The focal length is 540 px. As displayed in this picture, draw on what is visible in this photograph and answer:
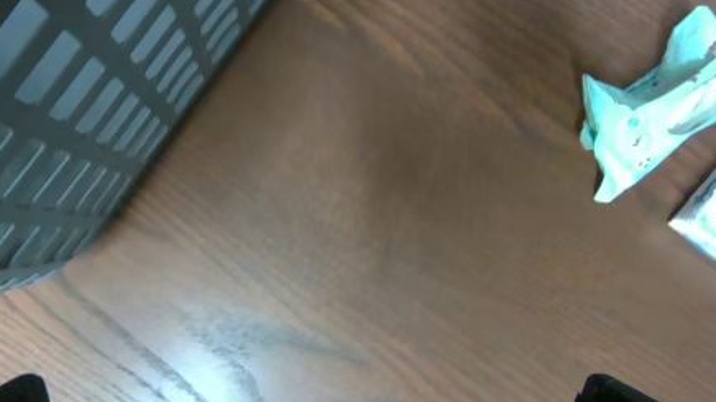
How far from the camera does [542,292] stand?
35.0 cm

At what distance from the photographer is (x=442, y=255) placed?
0.35 meters

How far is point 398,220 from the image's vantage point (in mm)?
349

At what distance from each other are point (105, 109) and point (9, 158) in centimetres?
5.0

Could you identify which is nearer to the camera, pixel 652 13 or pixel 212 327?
pixel 212 327

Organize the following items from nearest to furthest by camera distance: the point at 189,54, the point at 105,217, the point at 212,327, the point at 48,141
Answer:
the point at 48,141 → the point at 189,54 → the point at 105,217 → the point at 212,327

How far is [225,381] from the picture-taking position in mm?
329

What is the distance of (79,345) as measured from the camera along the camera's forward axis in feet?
1.06

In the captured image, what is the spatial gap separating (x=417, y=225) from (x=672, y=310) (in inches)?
6.70

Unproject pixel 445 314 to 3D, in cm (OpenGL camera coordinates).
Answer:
(5.5, -7.2, -34.4)

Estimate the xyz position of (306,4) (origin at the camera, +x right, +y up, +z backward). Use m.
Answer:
(-0.036, 0.132, -0.361)

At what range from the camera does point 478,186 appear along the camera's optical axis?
0.35 m

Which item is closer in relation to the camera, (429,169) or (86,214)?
(86,214)

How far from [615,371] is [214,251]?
265 millimetres

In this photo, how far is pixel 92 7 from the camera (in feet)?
0.52

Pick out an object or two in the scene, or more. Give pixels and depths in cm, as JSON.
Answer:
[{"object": "basket", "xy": [25, 118], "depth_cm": 16.2}]

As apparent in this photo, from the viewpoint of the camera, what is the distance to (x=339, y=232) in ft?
1.13

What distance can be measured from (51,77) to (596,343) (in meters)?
0.34
